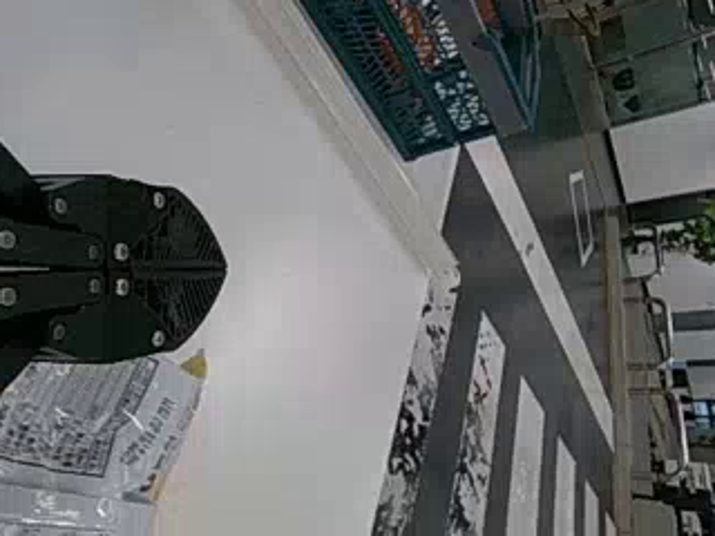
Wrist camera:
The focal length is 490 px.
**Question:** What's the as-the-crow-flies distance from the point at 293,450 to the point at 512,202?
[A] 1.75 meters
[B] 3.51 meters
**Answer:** [B]

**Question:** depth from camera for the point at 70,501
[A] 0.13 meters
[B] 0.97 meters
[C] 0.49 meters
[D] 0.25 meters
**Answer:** [D]

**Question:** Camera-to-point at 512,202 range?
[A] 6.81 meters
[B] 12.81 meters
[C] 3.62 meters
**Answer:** [C]

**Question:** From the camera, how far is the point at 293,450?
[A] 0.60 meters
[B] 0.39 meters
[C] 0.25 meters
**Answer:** [B]

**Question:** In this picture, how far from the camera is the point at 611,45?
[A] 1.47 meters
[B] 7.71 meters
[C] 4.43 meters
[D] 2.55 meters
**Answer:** [B]

